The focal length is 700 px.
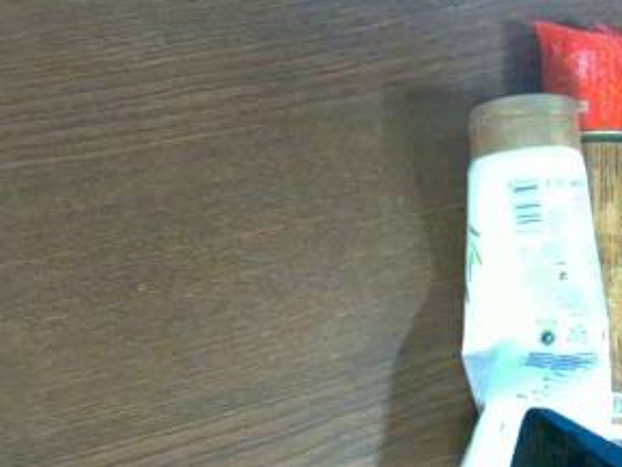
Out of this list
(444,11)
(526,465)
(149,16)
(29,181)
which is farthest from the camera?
(444,11)

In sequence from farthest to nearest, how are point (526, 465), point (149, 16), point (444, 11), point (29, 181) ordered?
1. point (444, 11)
2. point (149, 16)
3. point (29, 181)
4. point (526, 465)

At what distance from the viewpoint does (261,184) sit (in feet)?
1.174

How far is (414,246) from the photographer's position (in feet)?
1.216

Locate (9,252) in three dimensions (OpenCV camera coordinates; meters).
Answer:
(-0.148, 0.010, 0.326)

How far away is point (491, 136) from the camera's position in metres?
0.353

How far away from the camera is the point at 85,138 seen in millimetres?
341

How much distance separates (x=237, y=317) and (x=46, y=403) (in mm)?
102

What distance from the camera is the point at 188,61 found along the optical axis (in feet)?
1.177

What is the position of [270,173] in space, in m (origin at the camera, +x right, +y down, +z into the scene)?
(-0.022, -0.031, 0.360)

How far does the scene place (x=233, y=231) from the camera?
1.154 feet

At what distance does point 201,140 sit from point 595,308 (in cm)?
19.6

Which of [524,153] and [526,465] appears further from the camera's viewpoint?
[524,153]

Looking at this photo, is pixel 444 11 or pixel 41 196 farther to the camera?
pixel 444 11

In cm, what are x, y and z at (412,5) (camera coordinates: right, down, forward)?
(5.3, -12.3, 38.9)

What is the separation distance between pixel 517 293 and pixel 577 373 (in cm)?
4.1

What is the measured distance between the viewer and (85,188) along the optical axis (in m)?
0.338

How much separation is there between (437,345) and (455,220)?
0.210 feet

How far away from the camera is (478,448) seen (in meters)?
0.332

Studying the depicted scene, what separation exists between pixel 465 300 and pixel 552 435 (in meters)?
0.264

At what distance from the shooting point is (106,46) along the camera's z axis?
35.0 cm

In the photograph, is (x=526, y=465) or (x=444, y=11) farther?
(x=444, y=11)

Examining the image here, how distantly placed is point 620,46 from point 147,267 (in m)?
0.263
